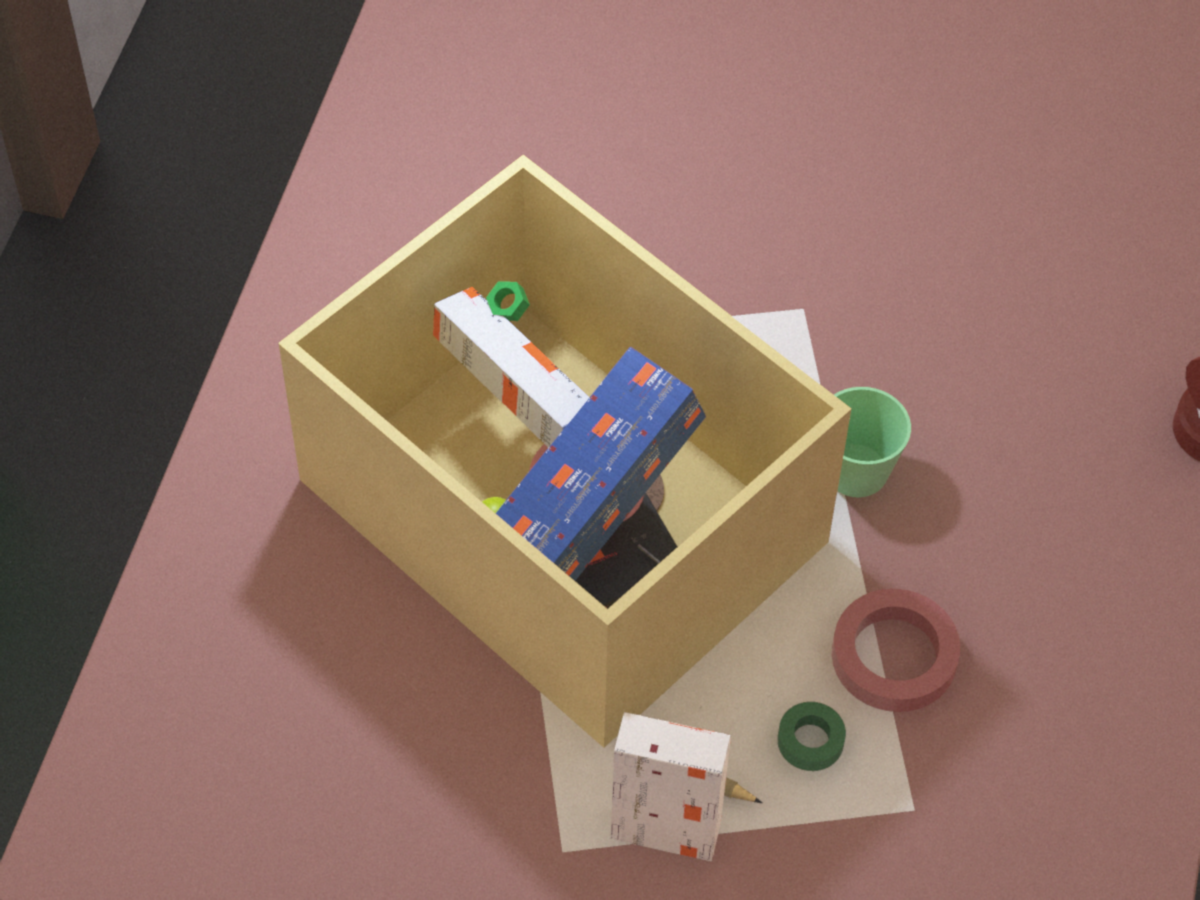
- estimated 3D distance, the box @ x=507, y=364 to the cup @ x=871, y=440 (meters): 0.38
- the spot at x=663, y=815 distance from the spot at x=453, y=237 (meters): 0.56
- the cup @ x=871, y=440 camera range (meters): 2.43
